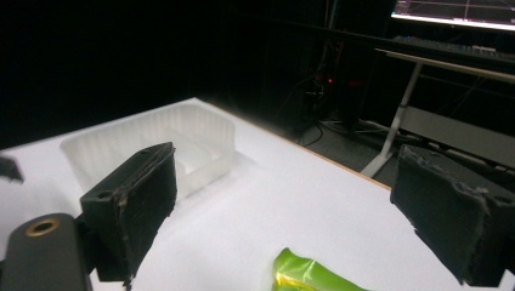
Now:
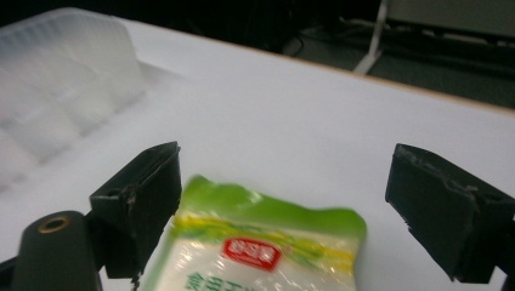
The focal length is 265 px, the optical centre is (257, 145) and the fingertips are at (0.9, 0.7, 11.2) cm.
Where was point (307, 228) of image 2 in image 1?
out of view
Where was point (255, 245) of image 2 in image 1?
out of view
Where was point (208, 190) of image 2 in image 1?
[293, 260]
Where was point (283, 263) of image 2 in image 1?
out of view
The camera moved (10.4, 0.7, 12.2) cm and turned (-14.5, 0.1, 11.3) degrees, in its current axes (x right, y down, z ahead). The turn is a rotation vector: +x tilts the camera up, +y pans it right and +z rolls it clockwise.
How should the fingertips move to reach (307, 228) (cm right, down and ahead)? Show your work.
Same point in image 1: out of view, so can't triangulate
Depth ≈ 19.8 cm
Right of the camera = (x - centre x) * depth / focal length = (307 - 257) * 19.8 / 265 = 3.7 cm
Down from the camera = (y - centre y) * depth / focal length = (228 - 145) * 19.8 / 265 = 6.2 cm
Offset = (right, down, depth) - fingertips = (3.7, 6.2, 19.8) - (0.9, 0.7, 11.2) = (2.8, 5.5, 8.6) cm
Would closing now pinch that exact spot? no
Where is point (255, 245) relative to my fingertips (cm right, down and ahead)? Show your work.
Same point in image 1: out of view, so can't triangulate
Depth ≈ 18.0 cm
Right of the camera = (x - centre x) * depth / focal length = (255 - 257) * 18.0 / 265 = -0.1 cm
Down from the camera = (y - centre y) * depth / focal length = (245 - 145) * 18.0 / 265 = 6.8 cm
Offset = (right, down, depth) - fingertips = (-0.1, 6.8, 18.0) - (0.9, 0.7, 11.2) = (-1.0, 6.1, 6.8) cm
Would closing now pinch that exact spot? no
